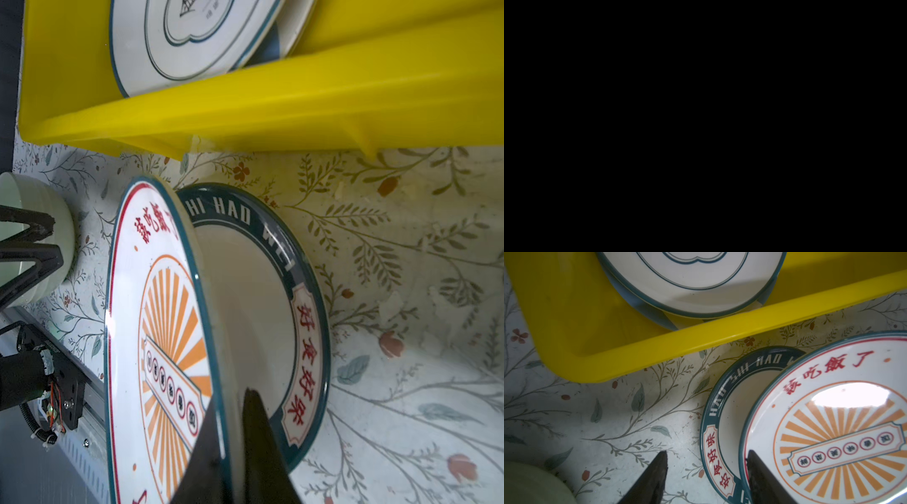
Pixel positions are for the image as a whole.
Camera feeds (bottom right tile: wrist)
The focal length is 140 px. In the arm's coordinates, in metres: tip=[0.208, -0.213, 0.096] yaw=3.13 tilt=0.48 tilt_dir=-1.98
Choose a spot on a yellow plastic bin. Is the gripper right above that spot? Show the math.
Yellow plastic bin: pixel (700, 339)
Where the gripper would land: (690, 419)
Gap right in the picture ≈ -0.005 m (measured parallel to the ground, though from here the point appears right of the landing spot)
Gap up in the picture ≈ 0.071 m
Picture right, in the arm's axes = (cos(yaw), sin(yaw)) = (cos(3.13), sin(3.13)) = (-1.000, 0.012)
Picture up, in the arm's axes = (-sin(yaw), cos(yaw)) = (-0.012, -1.000)
Move = gap right × picture right + gap up × picture up = -0.005 × (-1.000, 0.012) + 0.071 × (-0.012, -1.000) = (0.004, -0.071) m
New position = tip + move = (0.208, -0.213) + (0.004, -0.071) = (0.212, -0.284) m
Distance to move = √(0.004² + (-0.071)²) = 0.071 m
Lined up (within 0.02 m)? 0.071 ≥ 0.02, so no
